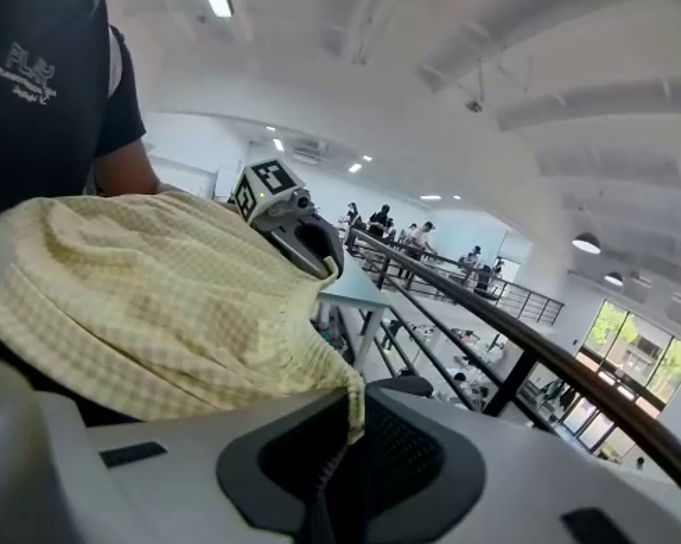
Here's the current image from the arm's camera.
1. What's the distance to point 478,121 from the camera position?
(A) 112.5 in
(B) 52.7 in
(A)
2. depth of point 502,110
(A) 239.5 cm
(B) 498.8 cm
(A)
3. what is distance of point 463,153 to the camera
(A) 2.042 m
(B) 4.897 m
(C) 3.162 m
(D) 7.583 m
(C)
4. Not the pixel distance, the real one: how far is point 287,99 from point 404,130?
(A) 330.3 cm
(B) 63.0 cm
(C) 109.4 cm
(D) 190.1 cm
(D)
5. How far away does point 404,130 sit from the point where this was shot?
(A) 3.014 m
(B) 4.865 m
(A)
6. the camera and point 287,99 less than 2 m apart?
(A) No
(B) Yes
(A)
